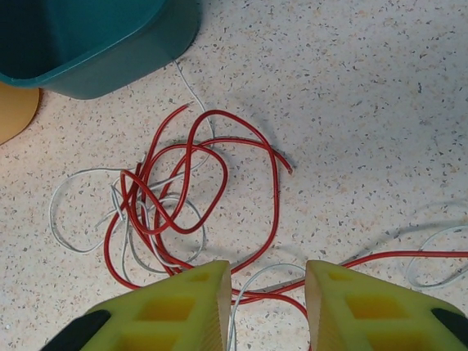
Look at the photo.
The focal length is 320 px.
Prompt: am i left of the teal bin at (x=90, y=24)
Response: no

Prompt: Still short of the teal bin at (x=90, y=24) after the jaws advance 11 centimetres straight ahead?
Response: yes

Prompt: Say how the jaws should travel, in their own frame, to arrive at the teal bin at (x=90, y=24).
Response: left by 16.4 centimetres, up by 5.3 centimetres and forward by 25.3 centimetres

